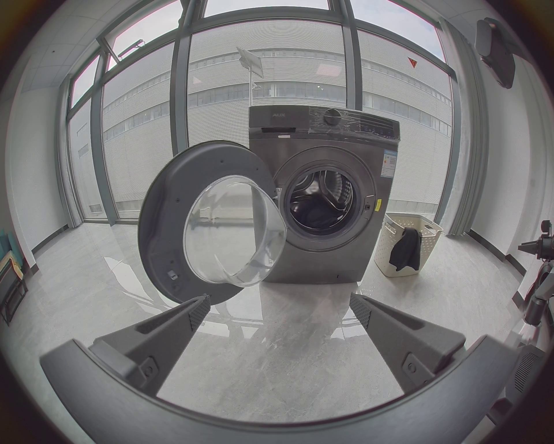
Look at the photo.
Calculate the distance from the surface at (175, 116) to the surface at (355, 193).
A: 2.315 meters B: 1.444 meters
B
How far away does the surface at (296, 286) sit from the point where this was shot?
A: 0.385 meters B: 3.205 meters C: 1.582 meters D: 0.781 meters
D
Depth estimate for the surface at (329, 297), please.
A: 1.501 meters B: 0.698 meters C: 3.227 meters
B
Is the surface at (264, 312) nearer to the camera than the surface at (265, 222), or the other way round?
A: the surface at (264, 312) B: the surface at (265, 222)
B
